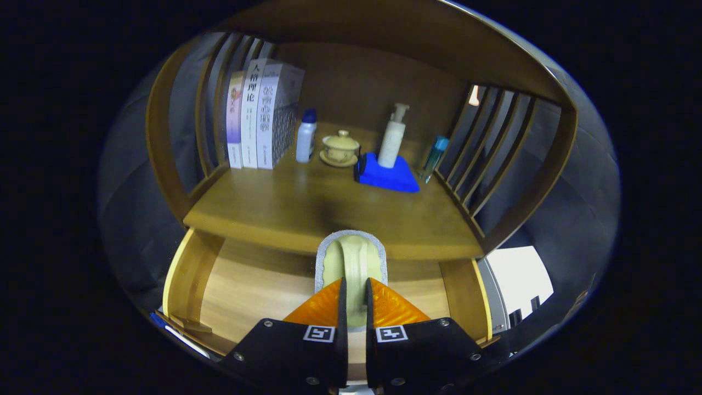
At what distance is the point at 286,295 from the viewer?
0.25 metres

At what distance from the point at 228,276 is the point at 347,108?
495 mm

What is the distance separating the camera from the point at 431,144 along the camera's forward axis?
458 mm

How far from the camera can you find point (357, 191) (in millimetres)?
334

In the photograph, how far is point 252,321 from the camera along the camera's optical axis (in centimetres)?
19.2

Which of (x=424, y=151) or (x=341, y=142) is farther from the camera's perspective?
(x=424, y=151)

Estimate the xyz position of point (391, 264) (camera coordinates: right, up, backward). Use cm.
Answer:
(7.4, -13.9, -34.4)

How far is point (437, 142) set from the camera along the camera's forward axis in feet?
1.20

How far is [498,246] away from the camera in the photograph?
23.3cm

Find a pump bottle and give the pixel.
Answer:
(392, 137)

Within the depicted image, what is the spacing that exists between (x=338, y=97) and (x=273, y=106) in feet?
0.63

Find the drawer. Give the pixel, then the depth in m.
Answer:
[247, 286], 0.240 m

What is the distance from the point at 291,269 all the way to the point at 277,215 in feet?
0.40

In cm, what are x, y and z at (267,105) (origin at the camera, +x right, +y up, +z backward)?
(-14.9, 19.3, -23.2)

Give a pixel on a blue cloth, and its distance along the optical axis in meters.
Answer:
[390,175], 0.371 meters

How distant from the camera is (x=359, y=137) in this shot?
0.44 meters

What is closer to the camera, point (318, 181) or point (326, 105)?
point (318, 181)

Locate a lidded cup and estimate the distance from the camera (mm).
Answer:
[341,147], 343 mm

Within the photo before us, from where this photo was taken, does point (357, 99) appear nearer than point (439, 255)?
No

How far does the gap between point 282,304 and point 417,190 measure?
359 millimetres

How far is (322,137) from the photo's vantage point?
1.435 ft
